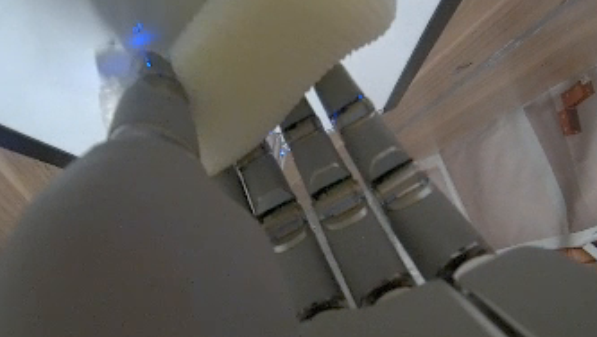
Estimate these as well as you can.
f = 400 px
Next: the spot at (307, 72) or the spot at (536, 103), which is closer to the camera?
The spot at (307, 72).

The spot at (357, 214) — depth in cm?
About 10.9 cm.

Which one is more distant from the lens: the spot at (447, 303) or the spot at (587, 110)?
The spot at (587, 110).

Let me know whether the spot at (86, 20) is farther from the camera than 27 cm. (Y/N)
N.

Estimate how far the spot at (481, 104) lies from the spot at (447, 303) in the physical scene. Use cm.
About 47.9 cm.

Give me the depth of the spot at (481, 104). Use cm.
About 49.7 cm.

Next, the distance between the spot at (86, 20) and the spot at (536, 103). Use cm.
About 62.8 cm.

